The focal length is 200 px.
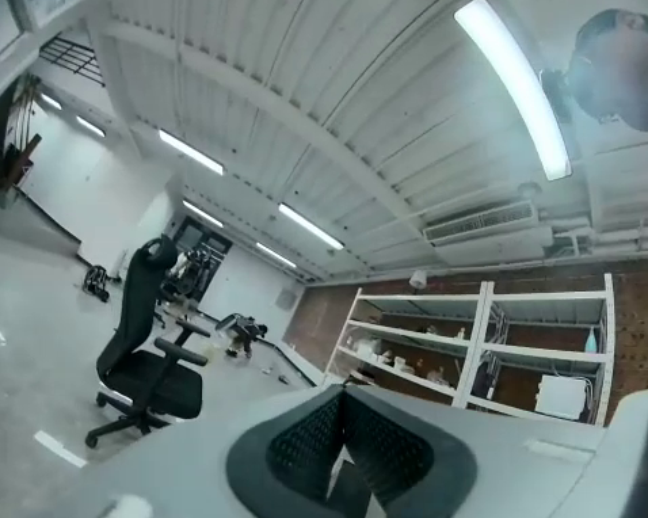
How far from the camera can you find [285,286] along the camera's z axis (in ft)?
19.334

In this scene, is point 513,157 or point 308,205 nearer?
point 513,157

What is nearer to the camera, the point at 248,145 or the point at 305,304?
the point at 248,145

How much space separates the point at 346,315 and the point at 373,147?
327.1cm

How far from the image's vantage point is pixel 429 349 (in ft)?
7.141

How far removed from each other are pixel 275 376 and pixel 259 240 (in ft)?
11.093

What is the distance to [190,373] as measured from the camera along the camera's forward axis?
1.049m

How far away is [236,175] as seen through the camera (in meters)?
3.511

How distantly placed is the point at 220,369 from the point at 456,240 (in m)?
3.472

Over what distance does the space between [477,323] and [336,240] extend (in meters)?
2.306

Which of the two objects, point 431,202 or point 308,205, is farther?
point 308,205

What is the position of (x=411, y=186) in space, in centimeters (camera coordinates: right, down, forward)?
(96.2, -83.3, 214.7)

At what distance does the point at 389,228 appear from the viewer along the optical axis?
296.5cm

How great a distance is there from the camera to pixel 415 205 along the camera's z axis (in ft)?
7.700

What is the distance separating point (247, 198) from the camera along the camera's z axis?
402.8cm

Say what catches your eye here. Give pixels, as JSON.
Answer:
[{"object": "chair", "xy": [148, 358]}]

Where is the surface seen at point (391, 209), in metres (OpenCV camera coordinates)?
(0.772, -0.590, 2.306)

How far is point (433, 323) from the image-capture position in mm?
2365
